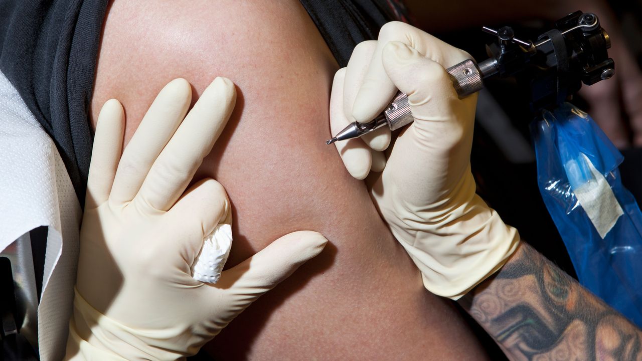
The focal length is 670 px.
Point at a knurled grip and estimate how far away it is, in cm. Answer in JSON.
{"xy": [460, 83], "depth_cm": 37.0}
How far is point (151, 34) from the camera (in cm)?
37.6
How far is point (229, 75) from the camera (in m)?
0.373
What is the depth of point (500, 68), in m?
0.375
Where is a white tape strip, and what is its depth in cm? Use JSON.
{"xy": [596, 198], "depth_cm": 43.7}
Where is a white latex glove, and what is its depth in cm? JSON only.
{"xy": [162, 235], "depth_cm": 36.7}
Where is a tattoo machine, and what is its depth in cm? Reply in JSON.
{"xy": [523, 62], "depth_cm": 38.5}
